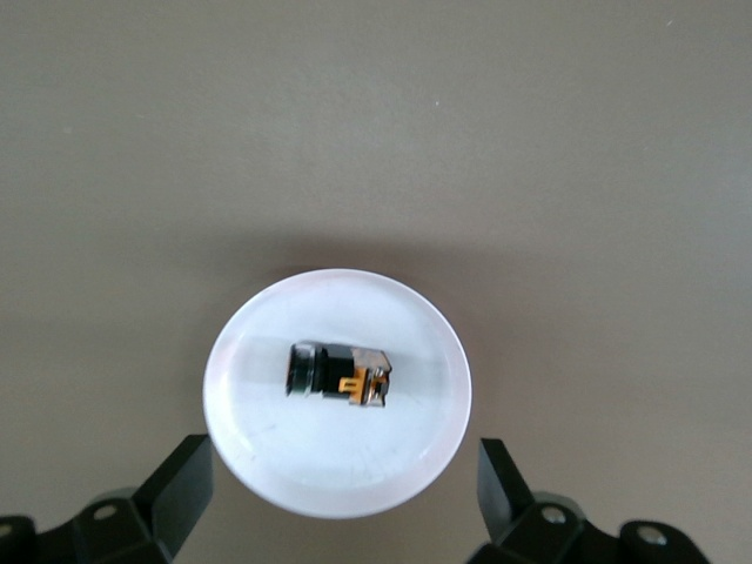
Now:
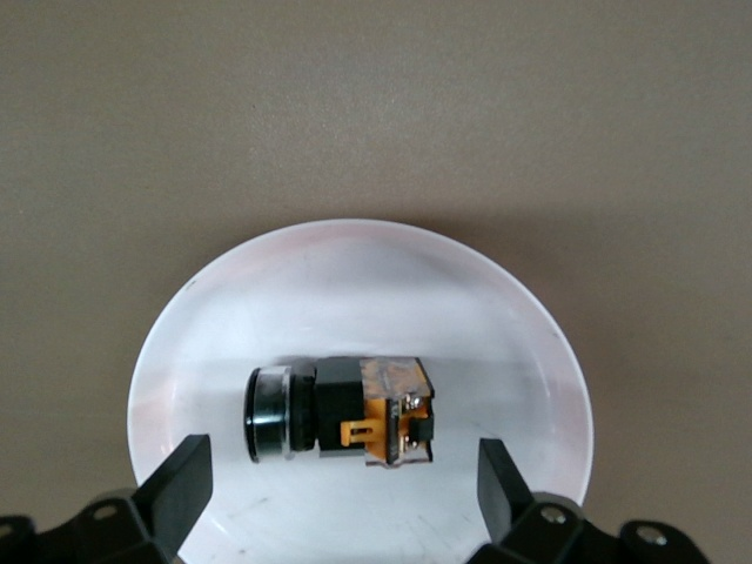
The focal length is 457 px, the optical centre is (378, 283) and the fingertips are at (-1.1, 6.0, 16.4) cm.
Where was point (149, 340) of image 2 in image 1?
[232, 319]
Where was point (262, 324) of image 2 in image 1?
[294, 319]
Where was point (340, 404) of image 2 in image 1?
[341, 368]
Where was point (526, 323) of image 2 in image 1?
[445, 340]
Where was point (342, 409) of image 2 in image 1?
[342, 371]
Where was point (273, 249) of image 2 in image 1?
[311, 278]
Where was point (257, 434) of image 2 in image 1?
[295, 379]
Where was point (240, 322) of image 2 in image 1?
[281, 316]
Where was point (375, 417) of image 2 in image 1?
[359, 378]
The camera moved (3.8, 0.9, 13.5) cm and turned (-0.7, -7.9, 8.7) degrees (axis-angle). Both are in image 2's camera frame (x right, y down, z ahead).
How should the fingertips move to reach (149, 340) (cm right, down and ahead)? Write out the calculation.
Same point in image 1: (232, 319)
Lens distortion: small
Without the rotation = (232, 319) rotated by (0.7, 7.9, -8.7) degrees = (305, 329)
Shift in x = 305 - 149 = 156 px
Pixels from centre = 305 - 378 = -73 px
Depth = (focal length * move right - pixels from centre * move ahead) / shift = (457 * 3.8 - (-73) * 13.5) / 156 = (1736.6 - (-985.5)) / 156 = 2722.1 / 156 = 17.4 cm
Right of the camera = (x - centre x) * depth / focal length = (149 - 378) * 17.4 / 457 = -8.7 cm
Down from the camera = (y - centre y) * depth / focal length = (340 - 283) * 17.4 / 457 = 2.2 cm
From the fingertips = (right, down, depth) - fingertips = (-8.7, 2.2, 17.4) - (-1.1, 6.0, 16.4) = (-7.6, -3.8, 1.0) cm
Between the fingers? no
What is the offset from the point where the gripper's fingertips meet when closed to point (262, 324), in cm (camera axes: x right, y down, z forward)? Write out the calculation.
Same point in image 1: (294, 319)
Lens distortion: small
Without the rotation = (294, 319) rotated by (0.7, 7.9, -8.7) degrees = (364, 320)
Shift in x = 364 - 262 = 102 px
Pixels from centre = 364 - 378 = -14 px
Depth = (focal length * move right - pixels from centre * move ahead) / shift = (457 * 3.8 - (-14) * 13.5) / 102 = (1736.6 - (-189)) / 102 = 1925.6 / 102 = 18.9 cm
Right of the camera = (x - centre x) * depth / focal length = (262 - 378) * 18.9 / 457 = -4.8 cm
Down from the camera = (y - centre y) * depth / focal length = (324 - 283) * 18.9 / 457 = 1.7 cm
From the fingertips = (right, down, depth) - fingertips = (-4.8, 1.7, 18.9) - (-1.1, 6.0, 16.4) = (-3.7, -4.3, 2.5) cm
Between the fingers? no
